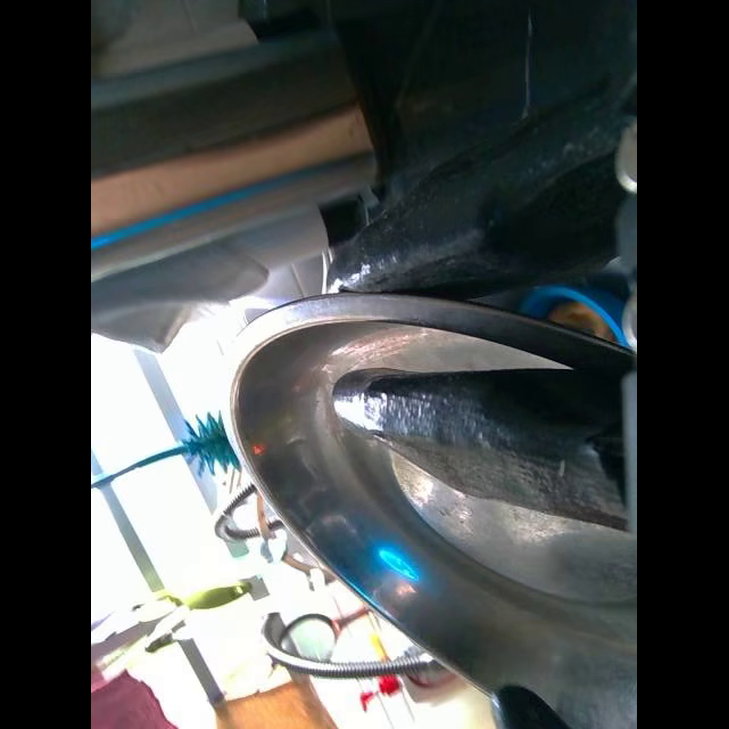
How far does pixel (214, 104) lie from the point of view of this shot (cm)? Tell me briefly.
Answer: 27.4 cm.
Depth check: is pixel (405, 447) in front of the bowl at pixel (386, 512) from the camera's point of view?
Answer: Yes.
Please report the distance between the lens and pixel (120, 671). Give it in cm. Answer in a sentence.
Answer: I'd estimate 52.4 cm.
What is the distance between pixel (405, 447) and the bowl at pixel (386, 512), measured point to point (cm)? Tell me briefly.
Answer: Estimated: 15.1 cm.
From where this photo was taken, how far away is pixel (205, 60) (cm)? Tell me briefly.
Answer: Close to 27.2 cm.
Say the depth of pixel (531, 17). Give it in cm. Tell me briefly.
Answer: Estimated at 17.1 cm.
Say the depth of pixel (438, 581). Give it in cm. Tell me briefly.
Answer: Estimated at 21.3 cm.
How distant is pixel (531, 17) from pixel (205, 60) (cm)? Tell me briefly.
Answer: Around 19.5 cm.
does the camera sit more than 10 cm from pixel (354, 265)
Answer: No.
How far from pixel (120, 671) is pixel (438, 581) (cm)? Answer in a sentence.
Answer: The distance is about 50.5 cm.
